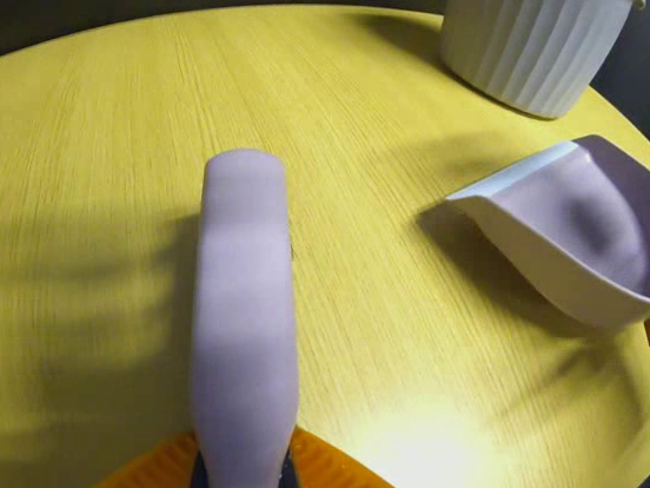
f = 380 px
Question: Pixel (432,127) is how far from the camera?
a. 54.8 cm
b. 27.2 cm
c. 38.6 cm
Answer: b

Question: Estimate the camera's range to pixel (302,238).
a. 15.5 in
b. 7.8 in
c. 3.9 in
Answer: b

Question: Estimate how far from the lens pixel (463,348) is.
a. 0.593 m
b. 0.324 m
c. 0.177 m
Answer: c

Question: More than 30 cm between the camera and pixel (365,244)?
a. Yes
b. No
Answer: b

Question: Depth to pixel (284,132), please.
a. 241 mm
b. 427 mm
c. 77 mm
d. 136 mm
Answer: a

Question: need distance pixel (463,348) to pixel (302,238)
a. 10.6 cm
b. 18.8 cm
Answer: a

